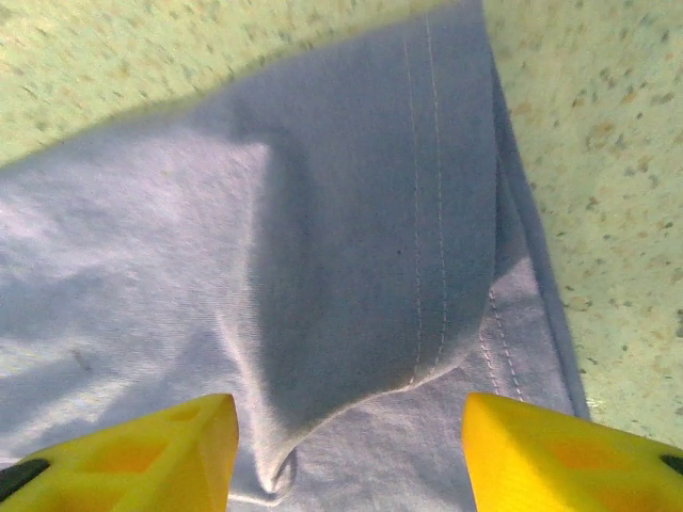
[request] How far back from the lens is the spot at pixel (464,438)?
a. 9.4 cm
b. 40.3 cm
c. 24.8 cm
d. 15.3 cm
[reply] a
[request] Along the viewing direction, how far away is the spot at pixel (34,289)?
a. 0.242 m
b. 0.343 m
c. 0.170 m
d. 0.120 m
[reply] c
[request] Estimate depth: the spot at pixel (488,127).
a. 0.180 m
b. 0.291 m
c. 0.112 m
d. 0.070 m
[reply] c
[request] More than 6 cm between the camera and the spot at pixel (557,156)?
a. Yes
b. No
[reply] a
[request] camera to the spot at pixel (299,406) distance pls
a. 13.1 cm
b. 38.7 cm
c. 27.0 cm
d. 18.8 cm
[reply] a
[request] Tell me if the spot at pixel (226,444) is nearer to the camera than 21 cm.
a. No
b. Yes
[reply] b
